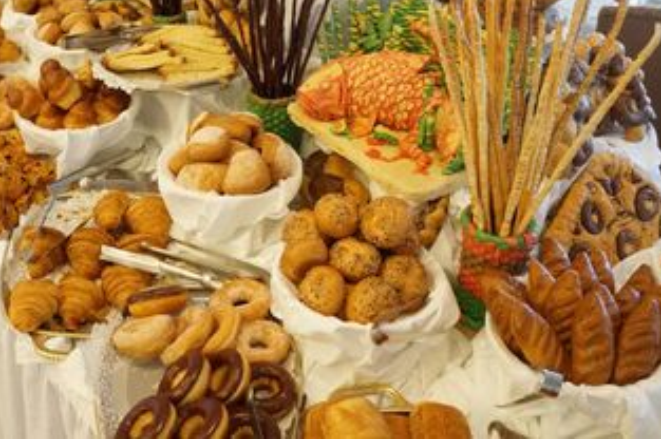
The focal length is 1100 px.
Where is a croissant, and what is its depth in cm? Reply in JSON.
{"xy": [592, 342], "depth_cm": 137.2}
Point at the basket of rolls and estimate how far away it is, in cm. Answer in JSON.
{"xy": [362, 296], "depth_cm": 149.2}
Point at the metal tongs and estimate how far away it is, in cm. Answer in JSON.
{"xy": [186, 262], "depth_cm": 175.5}
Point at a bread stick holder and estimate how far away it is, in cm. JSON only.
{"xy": [482, 260], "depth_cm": 155.3}
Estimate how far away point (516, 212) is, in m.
1.56
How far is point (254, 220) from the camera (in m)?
1.75
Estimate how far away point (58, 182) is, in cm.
201.6
